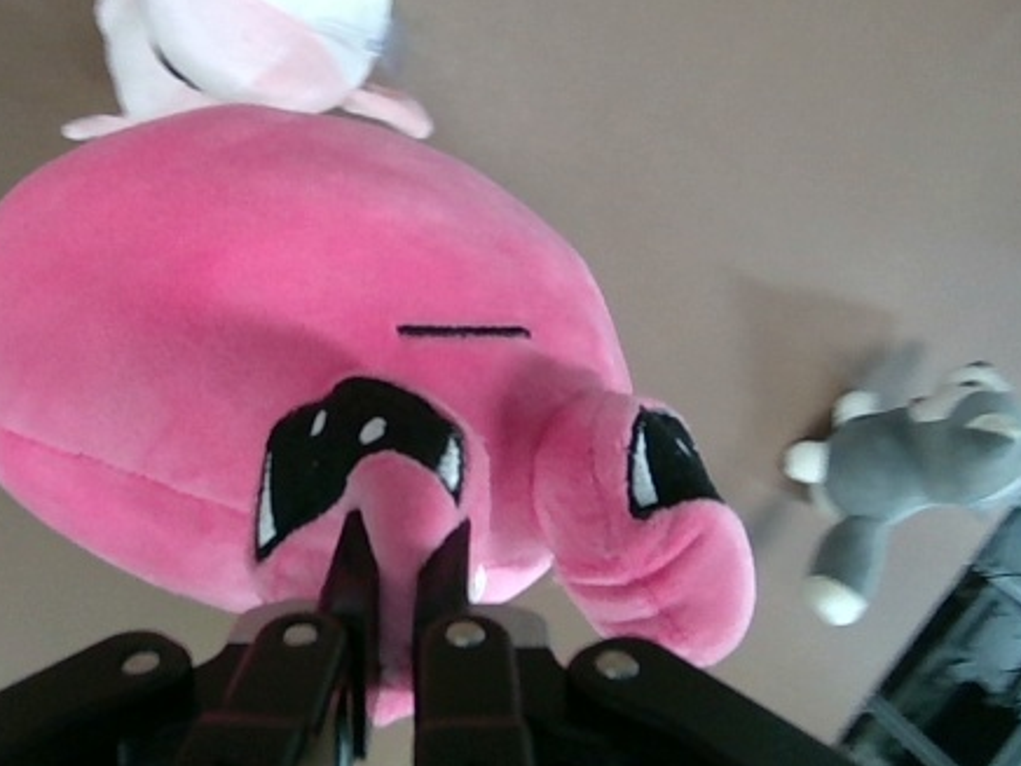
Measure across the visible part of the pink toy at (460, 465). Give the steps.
Real size ≈ 18.8 cm
Opposite edges: (8, 199), (743, 631)
Size in pixels = √((743 - 8)² + (631 - 199)²) = 853 px
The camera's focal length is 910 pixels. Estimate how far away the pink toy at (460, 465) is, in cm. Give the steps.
Distance = focal length × real size / size in pixels = 910 × 18.8 / 853 = 20.1 cm
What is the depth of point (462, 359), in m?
0.207
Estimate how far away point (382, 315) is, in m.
0.205
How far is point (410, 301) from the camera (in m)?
0.207
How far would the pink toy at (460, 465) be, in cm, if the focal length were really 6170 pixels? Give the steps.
Distance = focal length × real size / size in pixels = 6170 × 18.8 / 853 = 136.0 cm
